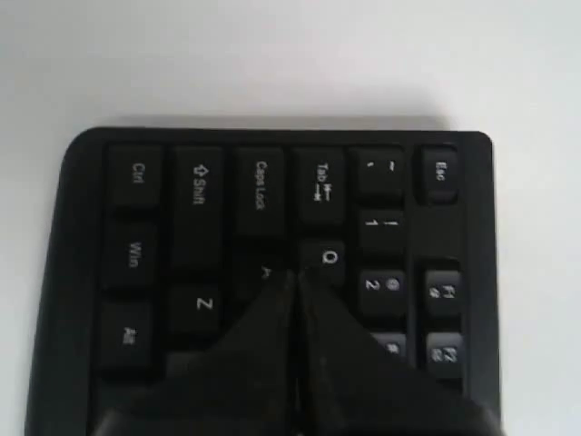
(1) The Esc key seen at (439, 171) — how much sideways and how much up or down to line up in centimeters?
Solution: 4.7 centimetres right, 3.2 centimetres up
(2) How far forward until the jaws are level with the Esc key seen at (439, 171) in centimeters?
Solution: 3.7 centimetres
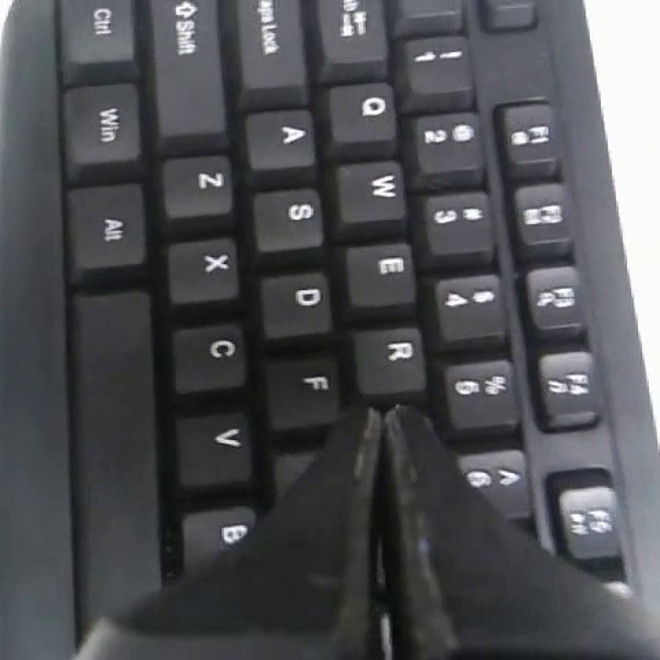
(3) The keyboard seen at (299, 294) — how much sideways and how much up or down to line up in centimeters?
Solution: 1.7 centimetres left, 2.4 centimetres up
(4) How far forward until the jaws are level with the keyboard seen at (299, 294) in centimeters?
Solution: 3.7 centimetres
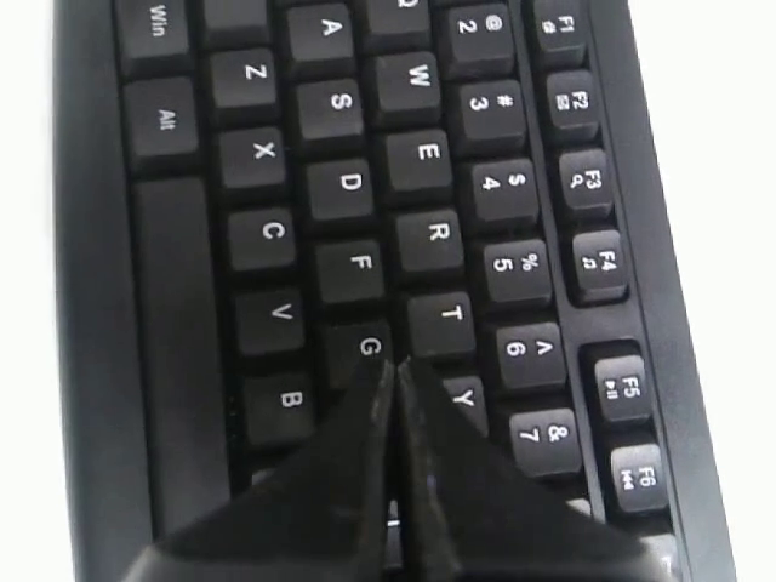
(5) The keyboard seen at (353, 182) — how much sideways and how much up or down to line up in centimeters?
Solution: 0.9 centimetres left, 4.4 centimetres up
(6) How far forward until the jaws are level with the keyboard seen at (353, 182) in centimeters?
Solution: 3.5 centimetres
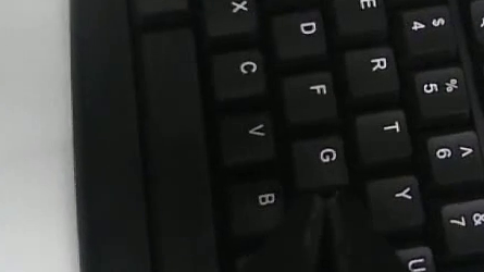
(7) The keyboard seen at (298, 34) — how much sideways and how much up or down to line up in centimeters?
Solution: 0.7 centimetres left, 4.0 centimetres up
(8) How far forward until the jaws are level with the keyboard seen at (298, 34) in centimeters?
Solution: 5.4 centimetres
